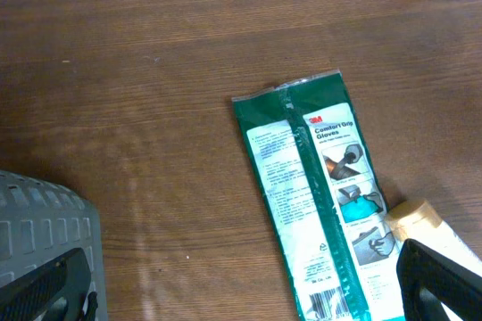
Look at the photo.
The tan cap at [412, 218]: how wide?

47 millimetres

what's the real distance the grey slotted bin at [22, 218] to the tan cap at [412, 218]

351 millimetres

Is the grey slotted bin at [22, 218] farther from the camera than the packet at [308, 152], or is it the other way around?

the packet

